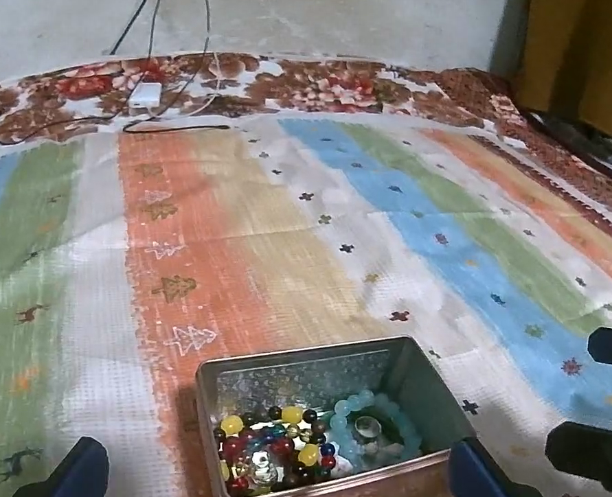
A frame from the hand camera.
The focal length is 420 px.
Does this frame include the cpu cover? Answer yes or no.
No
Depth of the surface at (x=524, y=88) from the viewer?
1.174 meters
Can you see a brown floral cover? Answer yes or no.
Yes
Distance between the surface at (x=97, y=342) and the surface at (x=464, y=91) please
1.247 meters
